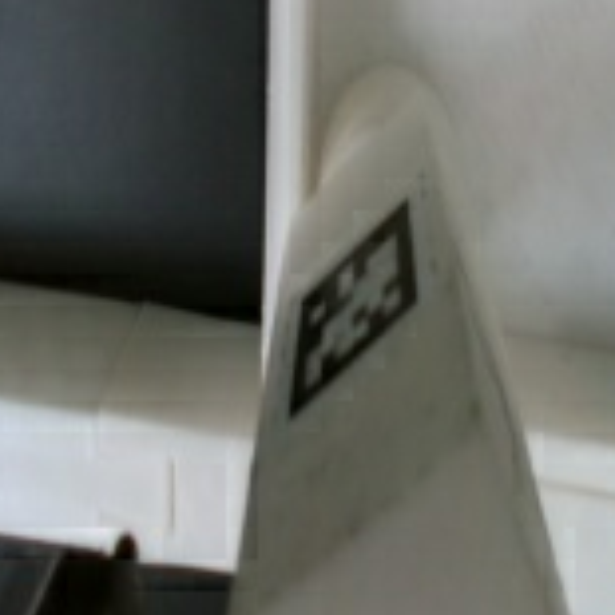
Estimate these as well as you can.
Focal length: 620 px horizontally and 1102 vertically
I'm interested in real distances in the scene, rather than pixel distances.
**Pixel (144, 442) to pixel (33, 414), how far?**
2.4 cm

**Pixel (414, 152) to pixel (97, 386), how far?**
8.2 cm

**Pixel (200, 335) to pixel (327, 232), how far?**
5.9 cm

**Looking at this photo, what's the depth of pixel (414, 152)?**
10.2 cm

